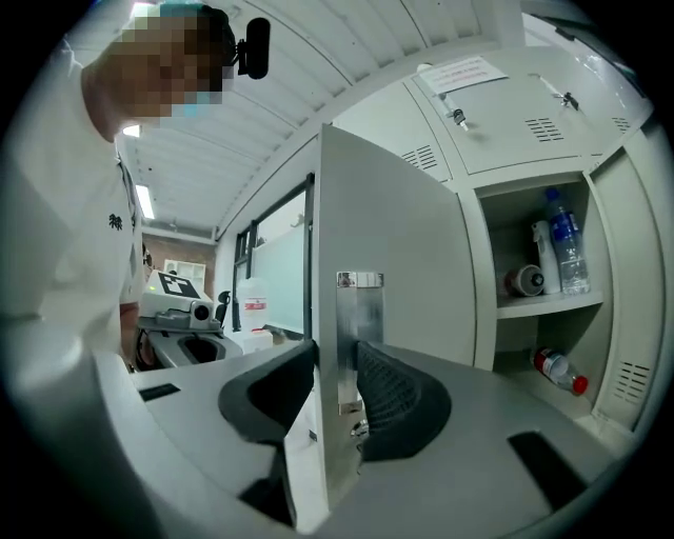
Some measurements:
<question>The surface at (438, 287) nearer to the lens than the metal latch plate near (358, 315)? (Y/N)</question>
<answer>N</answer>
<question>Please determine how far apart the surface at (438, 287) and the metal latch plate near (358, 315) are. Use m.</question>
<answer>0.100</answer>
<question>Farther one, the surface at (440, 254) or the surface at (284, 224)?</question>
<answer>surface at (284, 224)</answer>
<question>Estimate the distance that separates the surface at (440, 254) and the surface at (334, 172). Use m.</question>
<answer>0.140</answer>
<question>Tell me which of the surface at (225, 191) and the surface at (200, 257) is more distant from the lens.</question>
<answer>surface at (200, 257)</answer>
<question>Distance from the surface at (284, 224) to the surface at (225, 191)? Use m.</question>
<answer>1.558</answer>
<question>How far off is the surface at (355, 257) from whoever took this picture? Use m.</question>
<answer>0.121</answer>
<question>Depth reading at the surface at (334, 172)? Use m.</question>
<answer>0.120</answer>
